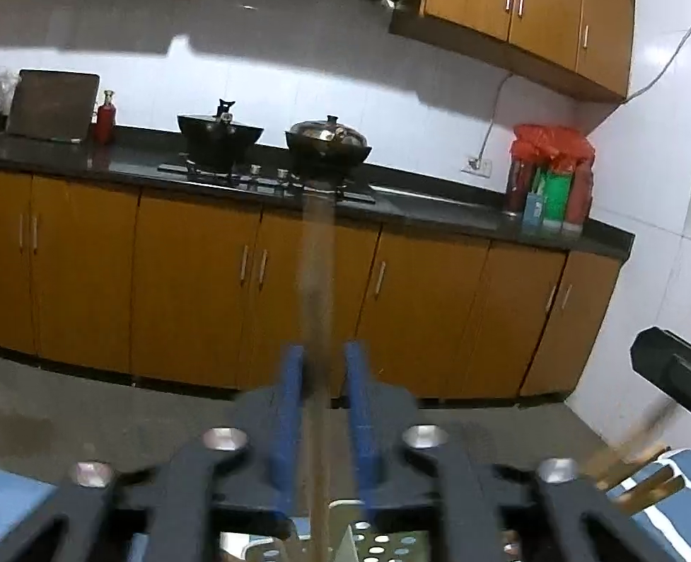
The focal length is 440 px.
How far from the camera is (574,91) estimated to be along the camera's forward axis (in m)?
1.816

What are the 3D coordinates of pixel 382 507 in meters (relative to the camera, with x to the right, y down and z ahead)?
(0.007, 0.039, 0.068)

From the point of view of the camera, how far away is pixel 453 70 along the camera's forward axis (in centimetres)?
179.2

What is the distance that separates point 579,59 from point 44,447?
2.448m

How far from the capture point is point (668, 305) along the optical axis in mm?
1410

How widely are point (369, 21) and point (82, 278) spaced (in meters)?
1.534

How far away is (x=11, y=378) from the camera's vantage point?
1.185m

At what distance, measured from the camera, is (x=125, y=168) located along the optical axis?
3.922 ft

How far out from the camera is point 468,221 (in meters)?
1.533

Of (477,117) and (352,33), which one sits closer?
(352,33)

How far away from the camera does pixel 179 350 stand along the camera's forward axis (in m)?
1.383

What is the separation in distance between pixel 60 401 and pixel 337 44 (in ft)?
5.748

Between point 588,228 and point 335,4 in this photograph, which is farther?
point 588,228

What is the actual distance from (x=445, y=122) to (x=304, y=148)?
774mm

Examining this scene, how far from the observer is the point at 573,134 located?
187.7 cm

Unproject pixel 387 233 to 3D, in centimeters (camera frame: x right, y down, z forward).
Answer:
(13.4, -14.9, 138.6)

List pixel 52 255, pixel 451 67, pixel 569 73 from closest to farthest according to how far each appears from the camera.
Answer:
1. pixel 52 255
2. pixel 569 73
3. pixel 451 67
